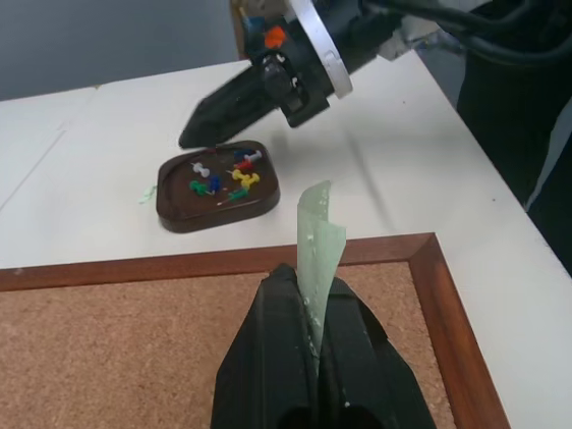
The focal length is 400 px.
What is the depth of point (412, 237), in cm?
22.0
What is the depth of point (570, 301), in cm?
19.1
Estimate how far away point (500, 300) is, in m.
0.195
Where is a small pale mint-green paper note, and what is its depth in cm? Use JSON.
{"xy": [322, 238], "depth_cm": 9.0}
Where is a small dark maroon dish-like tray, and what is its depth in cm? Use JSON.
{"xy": [184, 211], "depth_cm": 28.4}
